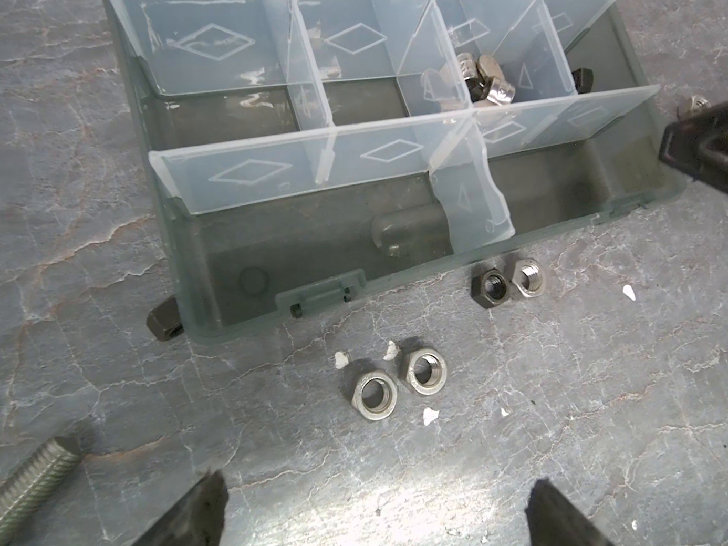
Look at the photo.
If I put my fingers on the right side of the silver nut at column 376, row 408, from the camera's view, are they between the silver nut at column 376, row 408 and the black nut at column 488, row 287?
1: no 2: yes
2
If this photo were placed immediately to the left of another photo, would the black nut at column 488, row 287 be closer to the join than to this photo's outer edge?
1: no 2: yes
2
